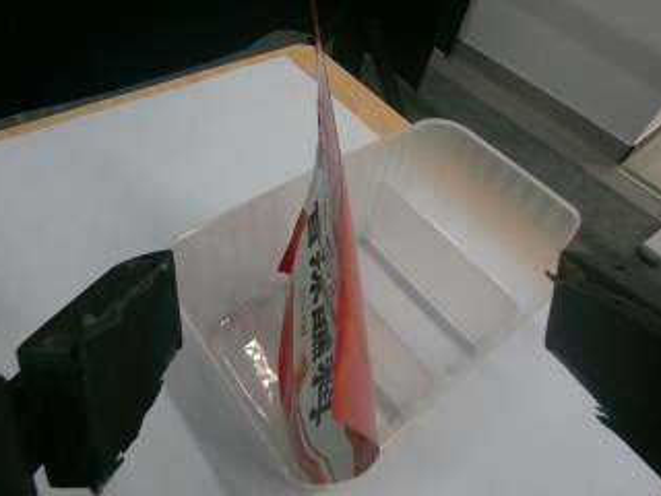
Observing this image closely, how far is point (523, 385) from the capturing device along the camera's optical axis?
0.308m

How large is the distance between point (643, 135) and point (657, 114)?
0.274 ft

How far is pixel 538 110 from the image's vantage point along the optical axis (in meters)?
1.643

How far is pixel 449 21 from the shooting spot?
169.1 cm

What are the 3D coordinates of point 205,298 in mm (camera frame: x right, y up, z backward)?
(-80, -32, -285)

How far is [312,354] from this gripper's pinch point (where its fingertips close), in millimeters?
103

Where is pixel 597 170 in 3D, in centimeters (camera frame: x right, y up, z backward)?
(89.0, 25.8, -149.6)

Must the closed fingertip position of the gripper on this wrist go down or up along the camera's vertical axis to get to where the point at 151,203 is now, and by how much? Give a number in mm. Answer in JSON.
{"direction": "up", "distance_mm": 43}

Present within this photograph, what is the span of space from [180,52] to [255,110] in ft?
3.211

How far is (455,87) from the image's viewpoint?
1.679 metres

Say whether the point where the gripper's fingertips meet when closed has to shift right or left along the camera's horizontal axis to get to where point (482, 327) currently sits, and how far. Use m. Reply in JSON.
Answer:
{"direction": "right", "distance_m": 0.098}

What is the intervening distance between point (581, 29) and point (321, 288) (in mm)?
1590

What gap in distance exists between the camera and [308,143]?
0.437m

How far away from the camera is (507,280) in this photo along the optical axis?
13.53 inches

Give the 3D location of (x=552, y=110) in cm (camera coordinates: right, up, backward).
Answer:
(79.0, 48.9, -160.0)

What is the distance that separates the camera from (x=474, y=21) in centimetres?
165.1

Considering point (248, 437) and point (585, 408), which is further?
point (585, 408)

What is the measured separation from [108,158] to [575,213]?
0.375 meters

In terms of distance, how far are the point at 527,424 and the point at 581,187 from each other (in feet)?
4.489

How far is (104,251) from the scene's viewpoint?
1.107 feet

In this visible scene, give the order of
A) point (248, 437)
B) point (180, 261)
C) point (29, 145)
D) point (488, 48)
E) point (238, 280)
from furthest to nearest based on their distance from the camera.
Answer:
point (488, 48), point (29, 145), point (238, 280), point (248, 437), point (180, 261)

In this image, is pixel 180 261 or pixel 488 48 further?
pixel 488 48

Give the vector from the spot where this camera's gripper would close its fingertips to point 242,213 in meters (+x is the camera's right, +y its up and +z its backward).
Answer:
(-0.058, 0.026, -0.145)

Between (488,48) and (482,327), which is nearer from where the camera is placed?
(482,327)

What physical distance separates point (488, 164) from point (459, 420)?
176mm

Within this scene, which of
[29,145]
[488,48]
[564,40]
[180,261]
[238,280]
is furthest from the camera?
[488,48]

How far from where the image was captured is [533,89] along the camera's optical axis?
1615mm
